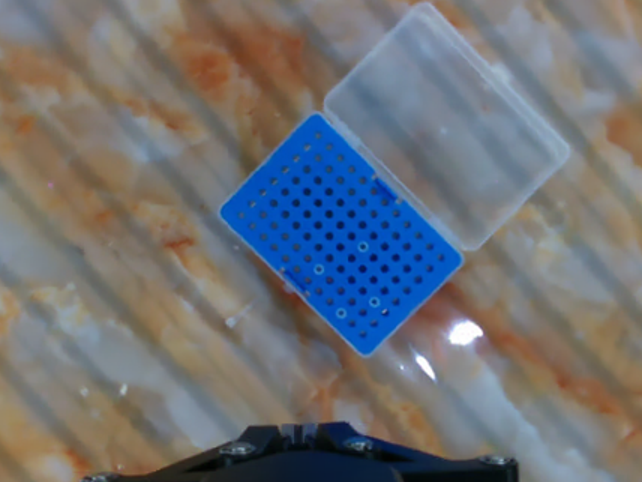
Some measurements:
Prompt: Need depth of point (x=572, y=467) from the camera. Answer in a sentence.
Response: The depth is 43.3 centimeters.

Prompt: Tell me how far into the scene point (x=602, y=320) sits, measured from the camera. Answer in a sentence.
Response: I'd say 42.8 centimeters.

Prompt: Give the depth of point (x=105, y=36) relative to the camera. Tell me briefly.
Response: Around 41.7 centimeters.

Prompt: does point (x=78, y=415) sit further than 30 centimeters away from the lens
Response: Yep

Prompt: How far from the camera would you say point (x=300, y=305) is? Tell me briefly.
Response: Roughly 42.6 centimeters from the viewpoint.

